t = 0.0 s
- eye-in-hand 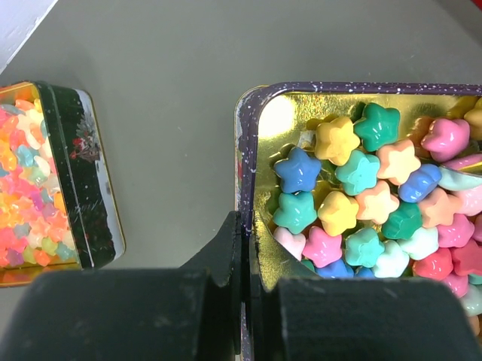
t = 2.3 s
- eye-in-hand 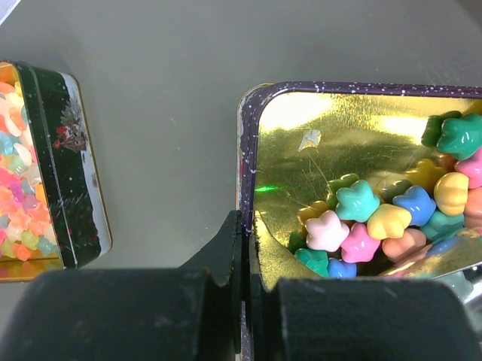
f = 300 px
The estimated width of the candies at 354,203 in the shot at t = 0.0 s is 2.1 cm.
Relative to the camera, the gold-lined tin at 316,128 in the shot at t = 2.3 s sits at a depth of 14.8 cm.
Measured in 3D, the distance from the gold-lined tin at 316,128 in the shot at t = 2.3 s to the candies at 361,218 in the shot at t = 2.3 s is 5.5 cm.
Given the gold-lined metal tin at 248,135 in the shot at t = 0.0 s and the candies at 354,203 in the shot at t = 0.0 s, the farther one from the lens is the candies.
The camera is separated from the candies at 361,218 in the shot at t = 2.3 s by 15.8 cm.
